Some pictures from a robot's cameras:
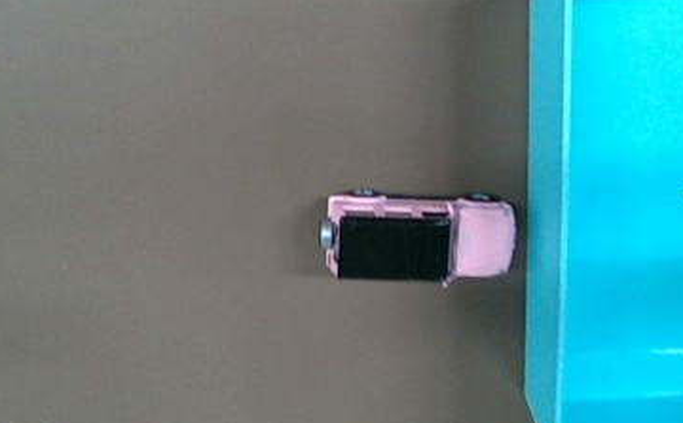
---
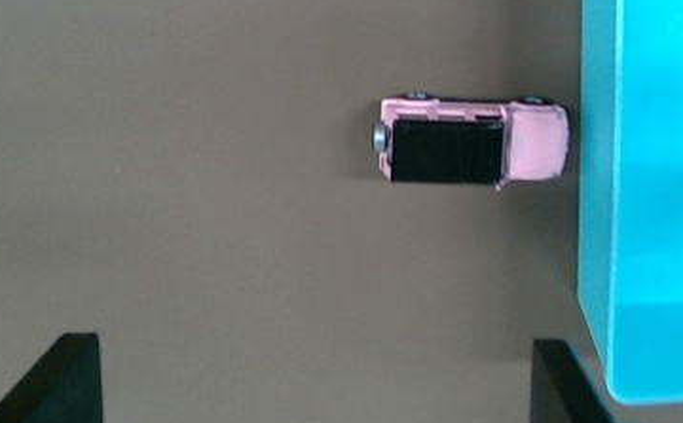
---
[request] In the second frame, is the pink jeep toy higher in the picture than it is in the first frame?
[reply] yes
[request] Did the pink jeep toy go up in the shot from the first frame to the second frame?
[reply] yes
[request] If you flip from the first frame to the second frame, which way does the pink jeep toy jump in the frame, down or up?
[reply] up
